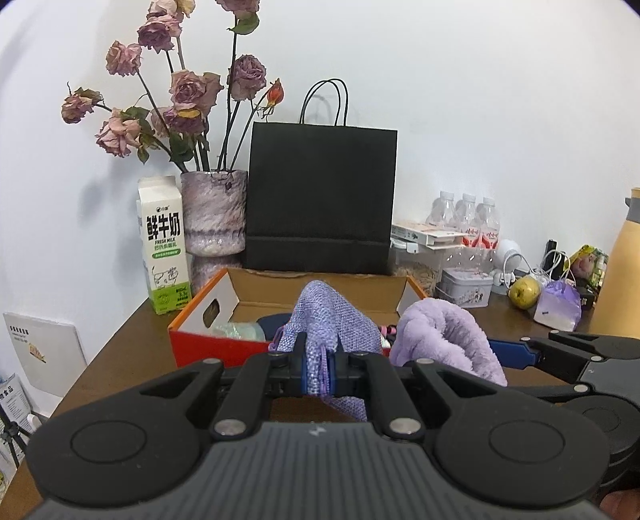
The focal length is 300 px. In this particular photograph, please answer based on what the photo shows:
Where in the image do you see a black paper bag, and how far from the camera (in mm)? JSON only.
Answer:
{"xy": [320, 199], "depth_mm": 497}

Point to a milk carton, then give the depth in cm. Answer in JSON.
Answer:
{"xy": [164, 243], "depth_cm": 44.5}

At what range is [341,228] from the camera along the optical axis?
1.678 ft

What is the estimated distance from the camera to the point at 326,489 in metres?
0.041

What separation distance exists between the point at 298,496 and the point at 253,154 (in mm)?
496

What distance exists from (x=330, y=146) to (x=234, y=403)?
18.54 inches

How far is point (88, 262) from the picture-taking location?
0.591 m

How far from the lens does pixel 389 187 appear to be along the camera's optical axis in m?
0.486

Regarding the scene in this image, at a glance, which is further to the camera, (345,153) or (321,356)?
(345,153)

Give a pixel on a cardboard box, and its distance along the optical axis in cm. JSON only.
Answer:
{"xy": [208, 316], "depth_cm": 39.9}

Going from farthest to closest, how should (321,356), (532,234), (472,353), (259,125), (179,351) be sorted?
1. (532,234)
2. (259,125)
3. (179,351)
4. (472,353)
5. (321,356)

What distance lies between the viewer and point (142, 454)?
4.3 cm

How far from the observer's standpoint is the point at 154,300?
17.95 inches

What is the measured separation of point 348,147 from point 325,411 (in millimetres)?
400

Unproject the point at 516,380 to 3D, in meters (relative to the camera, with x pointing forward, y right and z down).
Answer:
(0.326, 0.273, 0.157)

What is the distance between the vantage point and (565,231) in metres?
0.680

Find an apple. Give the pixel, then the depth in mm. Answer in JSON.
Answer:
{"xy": [524, 293], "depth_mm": 521}

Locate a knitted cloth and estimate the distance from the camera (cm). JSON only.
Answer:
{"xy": [328, 316], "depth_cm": 14.1}

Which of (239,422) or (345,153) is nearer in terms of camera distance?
(239,422)

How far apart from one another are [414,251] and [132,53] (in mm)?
599

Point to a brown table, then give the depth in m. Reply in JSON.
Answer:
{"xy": [120, 352], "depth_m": 0.348}

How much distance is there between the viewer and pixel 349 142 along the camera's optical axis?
470 millimetres

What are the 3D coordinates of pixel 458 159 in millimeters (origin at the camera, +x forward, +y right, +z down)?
(599, 319, -247)
